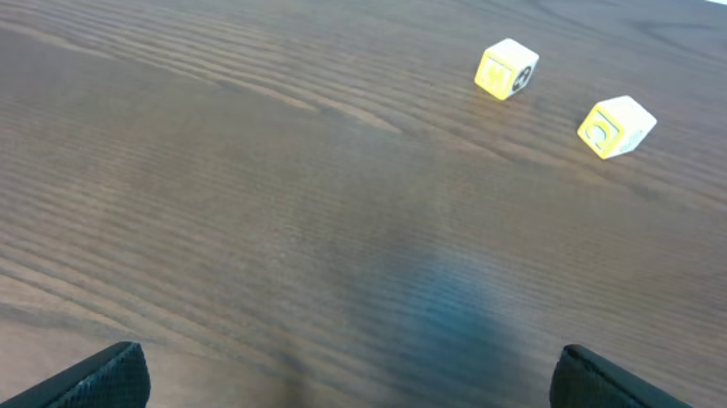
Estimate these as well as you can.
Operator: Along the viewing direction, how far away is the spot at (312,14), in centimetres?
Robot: 39.0 cm from the camera.
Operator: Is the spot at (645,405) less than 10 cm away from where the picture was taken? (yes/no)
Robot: yes
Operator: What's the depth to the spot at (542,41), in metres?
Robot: About 0.411 m.
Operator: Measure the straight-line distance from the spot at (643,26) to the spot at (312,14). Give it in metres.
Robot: About 0.332 m apart.
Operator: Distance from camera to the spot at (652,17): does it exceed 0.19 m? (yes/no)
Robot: yes
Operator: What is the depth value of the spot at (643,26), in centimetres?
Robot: 45.4 cm, roughly.
